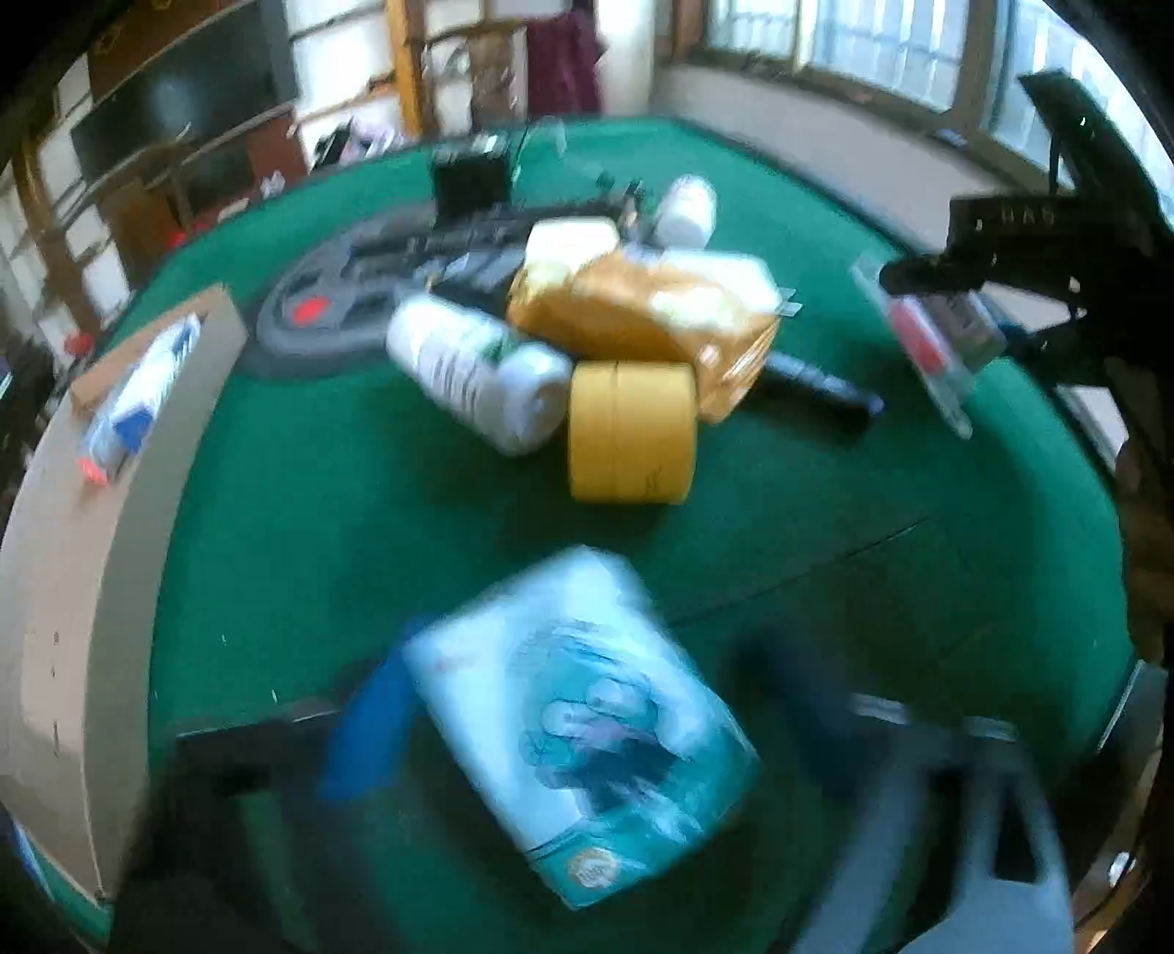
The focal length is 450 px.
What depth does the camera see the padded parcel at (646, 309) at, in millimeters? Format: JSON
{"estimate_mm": 126}

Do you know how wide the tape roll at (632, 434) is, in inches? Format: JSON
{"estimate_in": 1.3}

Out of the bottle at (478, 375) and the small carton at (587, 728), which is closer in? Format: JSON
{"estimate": "small carton"}

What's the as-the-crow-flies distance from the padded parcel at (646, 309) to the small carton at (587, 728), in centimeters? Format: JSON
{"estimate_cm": 11.3}

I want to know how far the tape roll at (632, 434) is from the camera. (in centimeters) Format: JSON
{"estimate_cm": 11.4}

